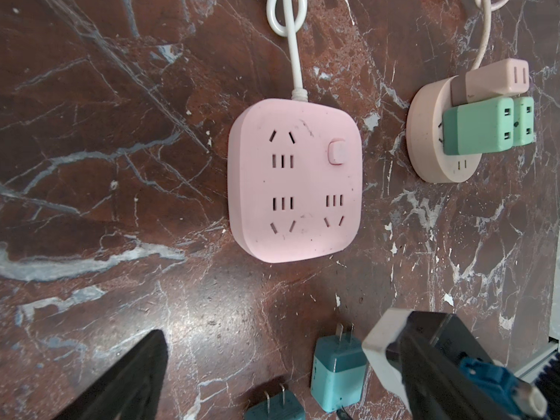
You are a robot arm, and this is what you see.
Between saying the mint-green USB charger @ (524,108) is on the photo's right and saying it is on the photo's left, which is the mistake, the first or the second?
the second
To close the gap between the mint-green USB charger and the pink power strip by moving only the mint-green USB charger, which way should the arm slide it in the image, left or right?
left
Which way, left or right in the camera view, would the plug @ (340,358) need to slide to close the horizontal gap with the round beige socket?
right
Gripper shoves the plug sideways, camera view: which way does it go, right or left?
right
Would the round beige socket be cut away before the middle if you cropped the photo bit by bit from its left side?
no
